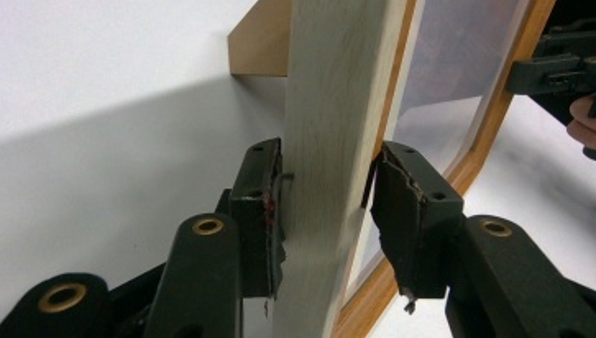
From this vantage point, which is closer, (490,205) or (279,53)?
(279,53)

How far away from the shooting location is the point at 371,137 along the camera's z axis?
0.271 feet

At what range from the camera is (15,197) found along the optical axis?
0.510ft

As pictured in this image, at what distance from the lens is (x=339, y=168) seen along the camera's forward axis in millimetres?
85

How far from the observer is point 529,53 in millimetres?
238

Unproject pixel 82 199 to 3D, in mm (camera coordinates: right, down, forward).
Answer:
(-101, 14, 166)

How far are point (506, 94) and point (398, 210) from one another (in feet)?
0.72

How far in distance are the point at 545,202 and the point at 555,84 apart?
0.488ft

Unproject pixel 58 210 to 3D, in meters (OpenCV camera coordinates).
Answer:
(-0.108, 0.019, 0.159)

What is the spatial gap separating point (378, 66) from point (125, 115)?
0.17 m

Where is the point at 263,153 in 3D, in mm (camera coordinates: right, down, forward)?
(-9, -4, 96)

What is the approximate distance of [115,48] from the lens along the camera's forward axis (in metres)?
0.23

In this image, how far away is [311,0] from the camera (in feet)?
0.23

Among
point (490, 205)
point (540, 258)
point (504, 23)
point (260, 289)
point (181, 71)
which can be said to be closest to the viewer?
point (540, 258)

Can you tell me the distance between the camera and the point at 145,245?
16.6cm

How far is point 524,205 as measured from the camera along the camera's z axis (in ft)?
1.04

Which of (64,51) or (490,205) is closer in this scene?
(64,51)

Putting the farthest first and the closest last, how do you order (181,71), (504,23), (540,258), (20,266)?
(181,71) > (504,23) > (20,266) > (540,258)

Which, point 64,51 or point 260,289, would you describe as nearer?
point 260,289

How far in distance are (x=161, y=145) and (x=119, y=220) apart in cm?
5.1

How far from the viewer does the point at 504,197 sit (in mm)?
312

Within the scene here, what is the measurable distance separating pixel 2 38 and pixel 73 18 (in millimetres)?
44
